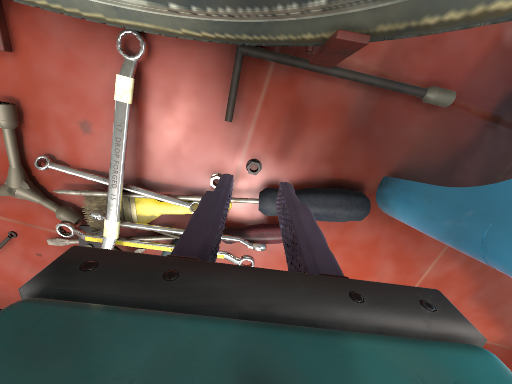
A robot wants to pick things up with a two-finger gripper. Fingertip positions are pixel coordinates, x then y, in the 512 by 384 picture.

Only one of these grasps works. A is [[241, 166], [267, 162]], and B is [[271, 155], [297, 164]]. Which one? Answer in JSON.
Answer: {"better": "A", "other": "misses"}

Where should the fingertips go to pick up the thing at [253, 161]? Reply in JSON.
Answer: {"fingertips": [[238, 166], [270, 166]]}

